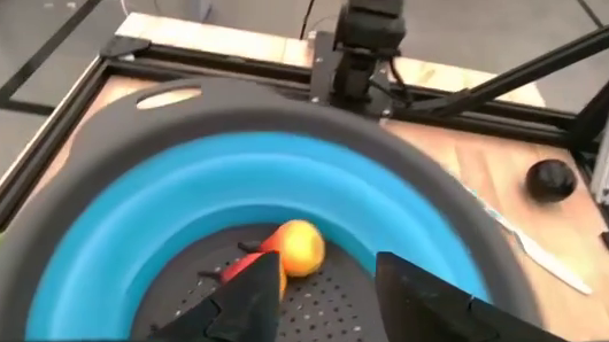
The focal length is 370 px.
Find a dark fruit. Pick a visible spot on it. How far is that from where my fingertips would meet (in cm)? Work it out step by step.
Where the fingertips would meet: pixel (330, 271), depth ≈ 11.0 cm
Dark fruit: pixel (549, 178), depth ≈ 47.6 cm
Ahead = object depth - fingertip depth = 47.6 - 11.0 = 36.6 cm
Right of the fingertips ≈ 31.7 cm
Down from the fingertips ≈ -5.5 cm
Straight-line distance = sqrt(ahead^2 + right^2 + down^2) = sqrt(36.6^2 + 31.7^2 + (-5.5)^2) = 48.7 cm
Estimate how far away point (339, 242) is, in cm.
22.2
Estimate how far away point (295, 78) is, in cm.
59.2
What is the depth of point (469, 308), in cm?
7.0
